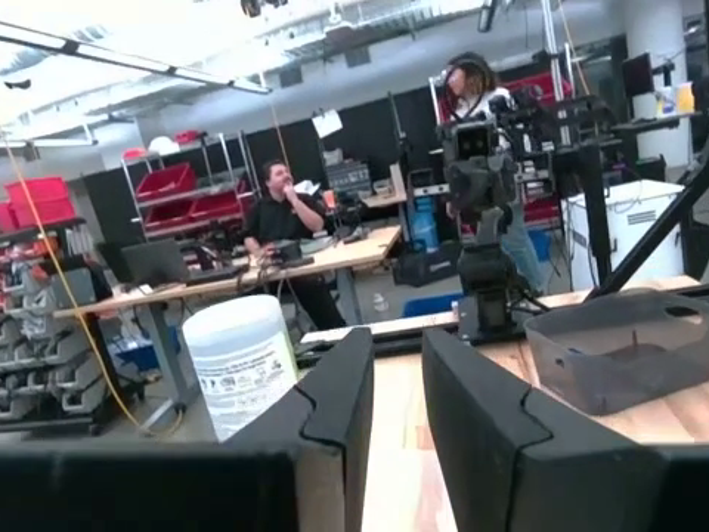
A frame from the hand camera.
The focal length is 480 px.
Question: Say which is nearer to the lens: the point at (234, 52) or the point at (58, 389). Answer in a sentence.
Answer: The closer one is the point at (58, 389).

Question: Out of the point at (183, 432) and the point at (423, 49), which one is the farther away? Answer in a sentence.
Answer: It's the point at (423, 49).

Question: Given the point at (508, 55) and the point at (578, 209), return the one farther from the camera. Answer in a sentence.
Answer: The point at (508, 55) is the more distant one.

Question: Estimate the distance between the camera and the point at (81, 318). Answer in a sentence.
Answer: I'd estimate 8.6 ft.

